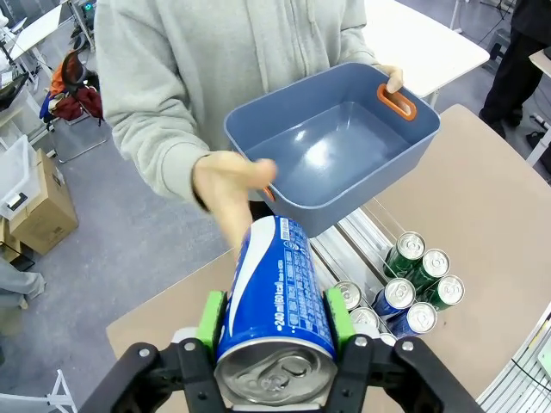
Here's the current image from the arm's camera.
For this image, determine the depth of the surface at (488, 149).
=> ~746 mm
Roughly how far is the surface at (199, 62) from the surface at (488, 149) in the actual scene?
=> ~803 mm
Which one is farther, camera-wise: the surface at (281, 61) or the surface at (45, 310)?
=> the surface at (45, 310)
